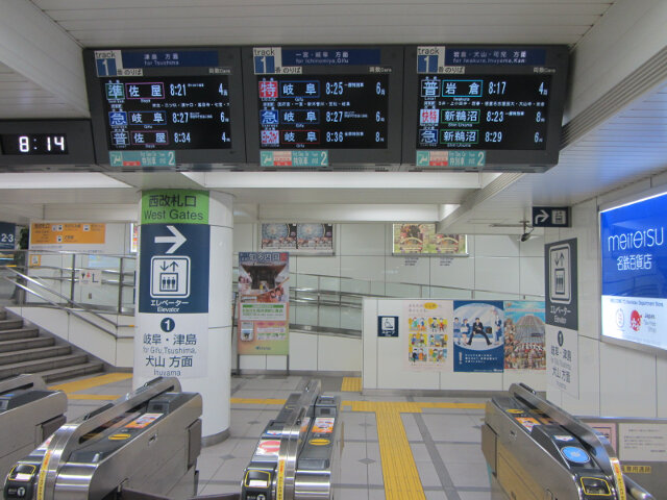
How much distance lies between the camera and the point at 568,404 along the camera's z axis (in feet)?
15.4

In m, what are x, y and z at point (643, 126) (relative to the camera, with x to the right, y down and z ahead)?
(1.62, -0.64, 2.42)

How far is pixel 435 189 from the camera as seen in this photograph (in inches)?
198

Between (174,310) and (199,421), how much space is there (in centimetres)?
166

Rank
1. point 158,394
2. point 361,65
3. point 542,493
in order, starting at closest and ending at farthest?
point 542,493 → point 361,65 → point 158,394

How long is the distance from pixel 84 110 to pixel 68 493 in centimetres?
222

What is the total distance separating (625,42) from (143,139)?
9.03 feet

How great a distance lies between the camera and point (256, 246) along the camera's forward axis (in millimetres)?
10648

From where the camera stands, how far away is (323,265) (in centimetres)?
1073

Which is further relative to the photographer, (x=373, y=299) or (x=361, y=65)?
(x=373, y=299)

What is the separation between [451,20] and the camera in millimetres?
2561

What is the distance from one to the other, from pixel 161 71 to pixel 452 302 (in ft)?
20.2

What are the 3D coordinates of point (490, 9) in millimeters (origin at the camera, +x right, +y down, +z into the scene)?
(832, -1274, 2457)

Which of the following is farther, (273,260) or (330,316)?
(330,316)

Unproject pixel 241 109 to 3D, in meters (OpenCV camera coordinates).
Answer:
(-0.58, -0.89, 2.93)

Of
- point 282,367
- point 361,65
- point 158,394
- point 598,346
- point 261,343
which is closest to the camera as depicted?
point 361,65

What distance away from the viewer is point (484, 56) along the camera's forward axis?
9.12 feet

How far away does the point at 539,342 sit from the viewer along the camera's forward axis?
25.6ft

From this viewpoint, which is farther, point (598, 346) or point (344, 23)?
point (598, 346)

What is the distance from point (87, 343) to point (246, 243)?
3.82 metres

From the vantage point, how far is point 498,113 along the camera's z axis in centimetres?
286

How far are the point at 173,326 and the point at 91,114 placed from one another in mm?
2578

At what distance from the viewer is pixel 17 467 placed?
2.22 m
